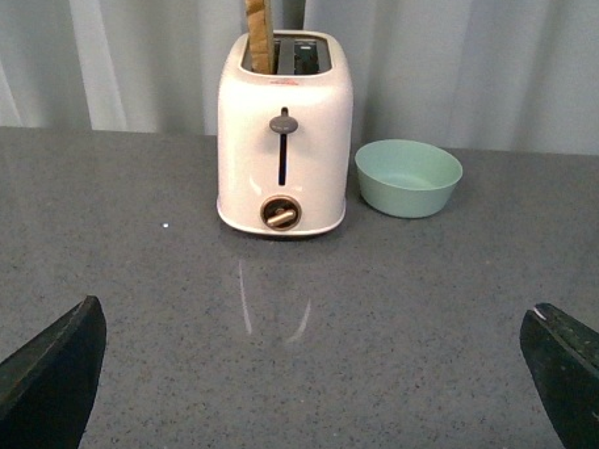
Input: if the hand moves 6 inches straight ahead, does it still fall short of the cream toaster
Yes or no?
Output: yes
